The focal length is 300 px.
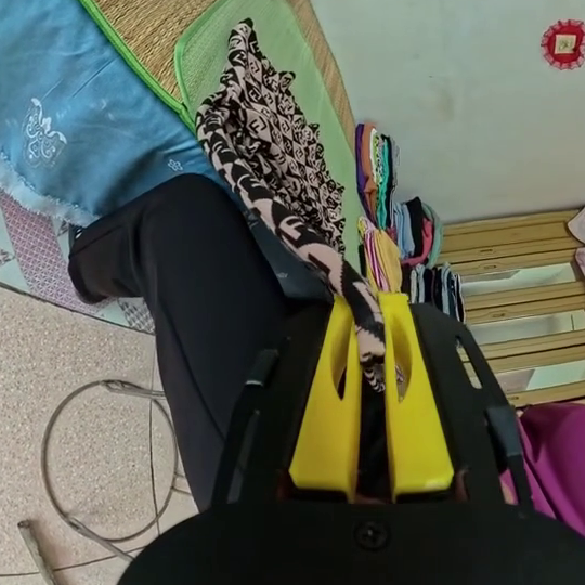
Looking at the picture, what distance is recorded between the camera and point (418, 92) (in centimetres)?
131.3

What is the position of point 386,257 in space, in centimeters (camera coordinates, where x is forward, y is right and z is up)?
(125.8, 40.1, 15.7)

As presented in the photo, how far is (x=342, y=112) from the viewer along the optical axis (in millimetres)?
1304

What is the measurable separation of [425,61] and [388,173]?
62.1 centimetres

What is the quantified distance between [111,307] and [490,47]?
1894 millimetres

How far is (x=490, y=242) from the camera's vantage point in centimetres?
209.2

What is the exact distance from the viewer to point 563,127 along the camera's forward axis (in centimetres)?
118.3

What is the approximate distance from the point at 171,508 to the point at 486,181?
8.597 feet

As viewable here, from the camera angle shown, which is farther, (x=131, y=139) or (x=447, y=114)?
(x=447, y=114)

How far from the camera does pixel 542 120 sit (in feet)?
3.976

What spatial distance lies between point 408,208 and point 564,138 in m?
1.213

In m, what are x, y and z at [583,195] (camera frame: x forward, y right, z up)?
(1.629, 2.331, 0.865)

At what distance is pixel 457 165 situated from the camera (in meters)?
1.739

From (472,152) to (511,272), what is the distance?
3.366ft

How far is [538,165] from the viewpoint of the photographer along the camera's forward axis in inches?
60.02

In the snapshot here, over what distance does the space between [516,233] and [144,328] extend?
102.76 inches

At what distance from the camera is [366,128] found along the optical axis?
150.9 centimetres

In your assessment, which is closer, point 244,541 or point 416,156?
point 244,541

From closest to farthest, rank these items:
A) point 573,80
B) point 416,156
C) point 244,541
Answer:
point 244,541 < point 573,80 < point 416,156

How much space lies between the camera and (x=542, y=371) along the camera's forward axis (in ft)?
5.343

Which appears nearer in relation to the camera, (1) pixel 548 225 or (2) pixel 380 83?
(2) pixel 380 83

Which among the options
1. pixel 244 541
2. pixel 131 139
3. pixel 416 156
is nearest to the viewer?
pixel 244 541

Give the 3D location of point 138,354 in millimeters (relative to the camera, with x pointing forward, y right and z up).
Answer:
(950, -522, -196)
